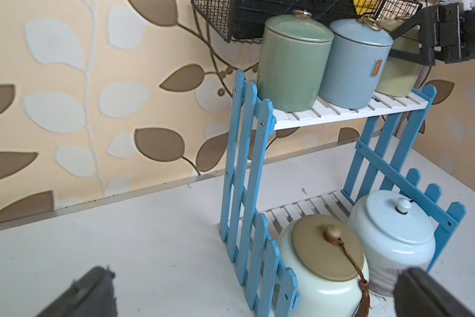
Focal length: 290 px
estimated width of the dark green canister at pixel <298, 40> - 0.075 m
